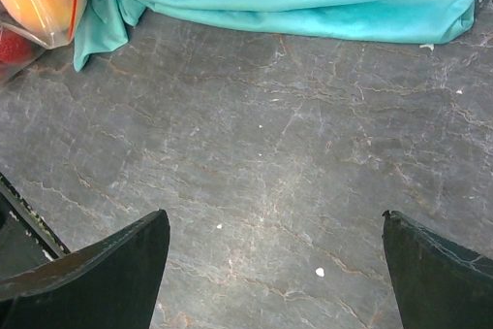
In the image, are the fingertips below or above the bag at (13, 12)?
In the image, the fingertips are below the bag at (13, 12).
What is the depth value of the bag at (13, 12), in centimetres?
I'd estimate 35.5 cm.
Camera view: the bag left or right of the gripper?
Left, I think.
